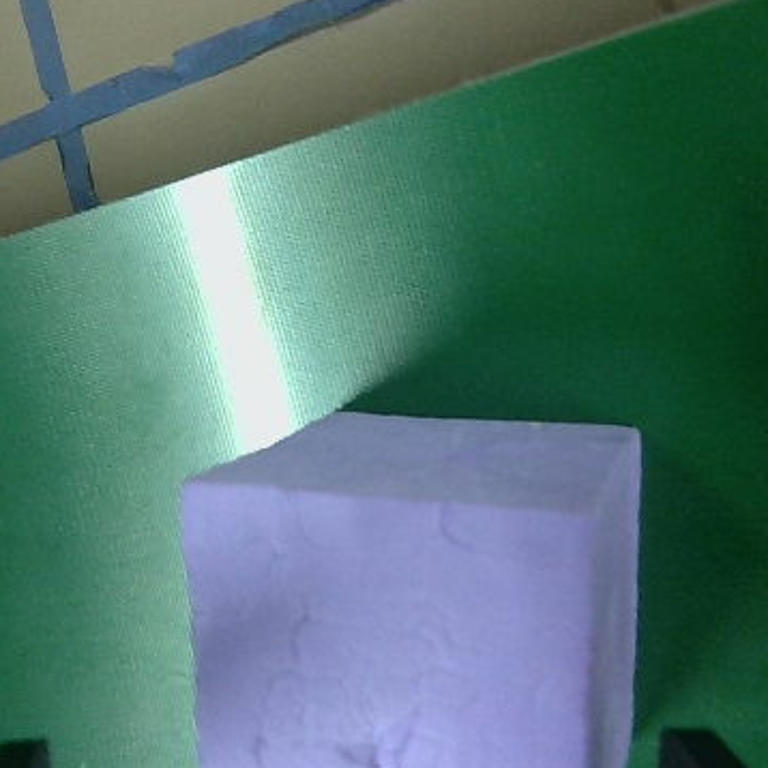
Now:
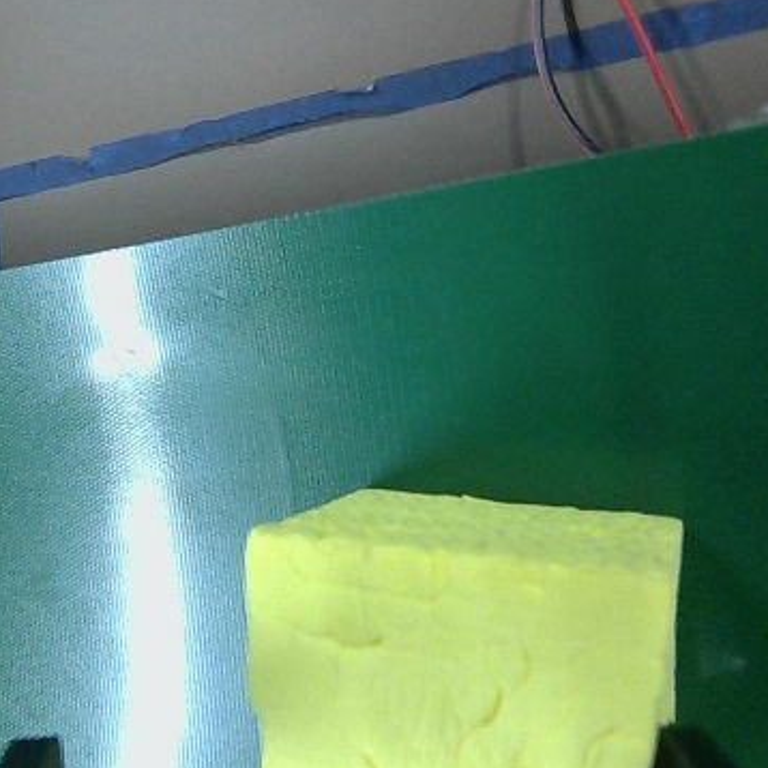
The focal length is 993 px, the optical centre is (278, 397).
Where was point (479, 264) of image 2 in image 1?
[655, 125]
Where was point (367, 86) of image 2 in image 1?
out of view
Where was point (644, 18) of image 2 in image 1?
out of view
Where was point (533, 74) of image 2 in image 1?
out of view
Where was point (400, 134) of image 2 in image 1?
out of view
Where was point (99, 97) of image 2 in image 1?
out of view
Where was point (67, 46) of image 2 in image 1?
out of view
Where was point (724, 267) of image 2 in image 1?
out of view
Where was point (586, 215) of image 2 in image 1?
out of view
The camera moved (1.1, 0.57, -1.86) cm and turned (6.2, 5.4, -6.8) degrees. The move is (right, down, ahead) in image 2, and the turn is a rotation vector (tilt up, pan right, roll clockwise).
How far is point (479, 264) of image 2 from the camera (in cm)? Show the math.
Same point in image 1: (655, 125)
Lens distortion: small
With the camera's turn undone = (655, 125) rotated by (-6.2, -5.4, 6.8) degrees = (566, 282)
Disparity in x = 566 - 479 = 87 px
Pixels from centre = 566 - 278 = 288 px
Depth = (focal length * move right - pixels from centre * move ahead) / disparity = (993 * 1.1 - 288 * (-1.86)) / 87 = (1092.3 - (-535.68)) / 87 = 1627.98 / 87 = 18.7 cm
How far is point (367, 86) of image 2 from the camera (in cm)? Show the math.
Same point in image 1: out of view, so can't triangulate
Depth ≈ 26.7 cm
